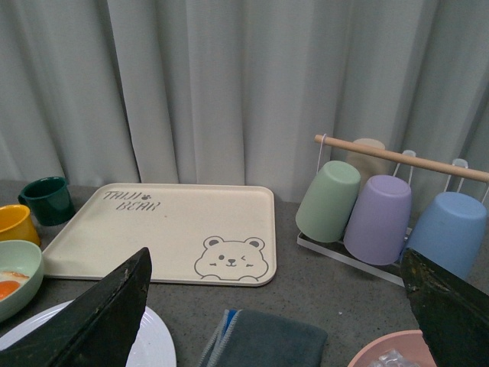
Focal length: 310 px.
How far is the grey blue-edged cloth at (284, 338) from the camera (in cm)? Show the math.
Actual span ≈ 13.7 cm
Opposite edges: (211, 338), (326, 338)
Apparent span = 326 - 211 = 115 px
Distance = focal length * actual span / apparent span = 310 * 13.7 / 115 = 36.9 cm
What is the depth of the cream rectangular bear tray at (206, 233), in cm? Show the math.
Actual span ≈ 38.1 cm
Opposite edges: (61, 231), (274, 236)
Apparent span = sqrt((274 - 61)^2 + (236 - 231)^2) = 213 px
Distance = focal length * actual span / apparent span = 310 * 38.1 / 213 = 55.5 cm
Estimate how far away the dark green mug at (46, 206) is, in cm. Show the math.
Actual span ≈ 9.0 cm
Opposite edges: (39, 180), (52, 225)
Apparent span = sqrt((52 - 39)^2 + (225 - 180)^2) = 47 px
Distance = focal length * actual span / apparent span = 310 * 9.0 / 47 = 59.4 cm
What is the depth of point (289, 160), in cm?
59.4
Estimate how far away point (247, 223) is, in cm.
56.7
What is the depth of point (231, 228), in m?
0.55
